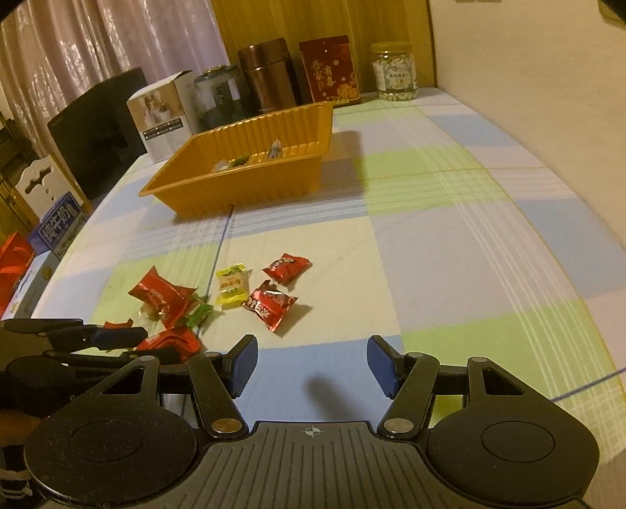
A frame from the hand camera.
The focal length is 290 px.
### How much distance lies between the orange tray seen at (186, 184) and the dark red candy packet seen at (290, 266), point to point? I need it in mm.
194 millimetres

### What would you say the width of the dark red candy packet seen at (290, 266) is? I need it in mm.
22 millimetres

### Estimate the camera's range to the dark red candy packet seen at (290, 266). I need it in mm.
264 millimetres

